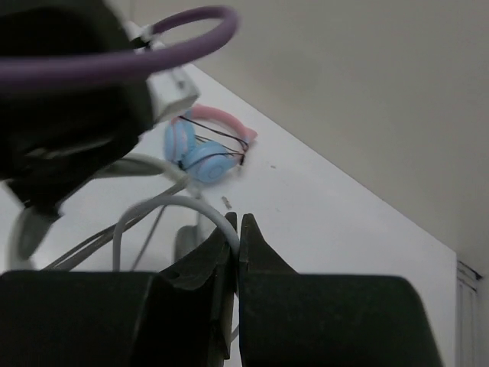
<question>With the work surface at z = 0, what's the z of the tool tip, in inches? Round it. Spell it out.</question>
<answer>Fifteen inches.</answer>
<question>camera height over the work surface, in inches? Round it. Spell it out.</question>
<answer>Twenty inches.</answer>
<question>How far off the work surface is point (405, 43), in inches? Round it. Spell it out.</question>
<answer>Thirteen inches.</answer>
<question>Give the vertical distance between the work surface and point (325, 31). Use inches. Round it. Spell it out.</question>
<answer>Eleven inches.</answer>
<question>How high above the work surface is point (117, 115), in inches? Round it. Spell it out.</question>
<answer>Fifteen inches.</answer>
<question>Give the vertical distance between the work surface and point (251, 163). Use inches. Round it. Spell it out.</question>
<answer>Zero inches.</answer>
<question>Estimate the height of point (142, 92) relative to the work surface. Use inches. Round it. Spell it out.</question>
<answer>Sixteen inches.</answer>
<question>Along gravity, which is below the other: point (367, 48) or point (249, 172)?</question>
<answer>Point (249, 172).</answer>
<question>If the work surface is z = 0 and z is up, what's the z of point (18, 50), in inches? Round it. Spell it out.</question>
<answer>Sixteen inches.</answer>
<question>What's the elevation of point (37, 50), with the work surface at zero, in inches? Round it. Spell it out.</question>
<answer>Sixteen inches.</answer>
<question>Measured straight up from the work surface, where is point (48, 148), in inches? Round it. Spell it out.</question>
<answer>Fifteen inches.</answer>
